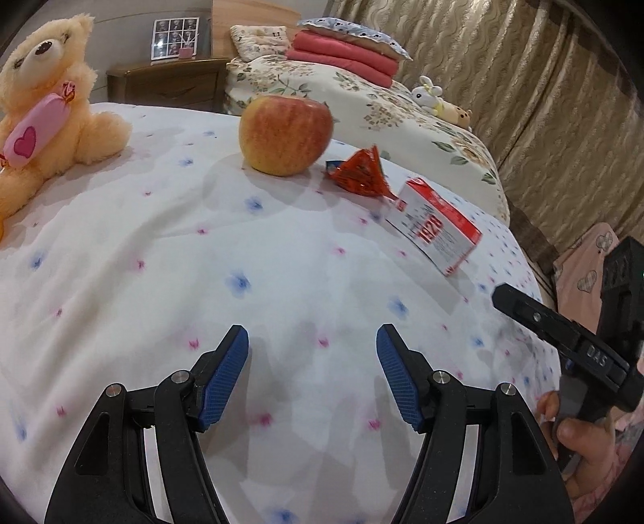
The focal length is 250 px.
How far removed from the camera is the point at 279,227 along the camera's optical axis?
0.608 ft

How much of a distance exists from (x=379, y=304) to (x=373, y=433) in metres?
0.086

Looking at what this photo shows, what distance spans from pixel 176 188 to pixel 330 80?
0.934 m

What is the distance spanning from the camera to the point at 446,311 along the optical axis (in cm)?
17.8

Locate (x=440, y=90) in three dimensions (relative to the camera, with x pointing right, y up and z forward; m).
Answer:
(0.616, 0.830, 0.836)

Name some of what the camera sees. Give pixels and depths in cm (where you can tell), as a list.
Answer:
- white dotted bedcover [160,282]: 13.0 cm
- plush bear [44,109]
- red-and-white carton [436,228]: 19.9 cm
- crumpled red wrapper [362,173]: 22.8 cm
- wooden nightstand [168,81]: 70.5 cm
- apple [285,135]: 18.4 cm

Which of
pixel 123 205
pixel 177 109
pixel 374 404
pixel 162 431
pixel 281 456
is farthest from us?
pixel 177 109

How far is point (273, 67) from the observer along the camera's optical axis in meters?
0.852

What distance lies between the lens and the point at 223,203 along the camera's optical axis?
0.186m

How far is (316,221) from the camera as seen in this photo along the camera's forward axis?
0.658 ft

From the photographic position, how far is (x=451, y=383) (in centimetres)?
6.9

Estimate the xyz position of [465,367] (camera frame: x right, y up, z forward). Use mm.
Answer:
(117, -77, 148)

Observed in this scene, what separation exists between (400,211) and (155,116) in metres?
0.368

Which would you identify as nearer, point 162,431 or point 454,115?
point 162,431

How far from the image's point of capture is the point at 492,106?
1091 millimetres

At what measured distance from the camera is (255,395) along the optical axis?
108 millimetres

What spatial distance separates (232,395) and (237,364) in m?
0.021
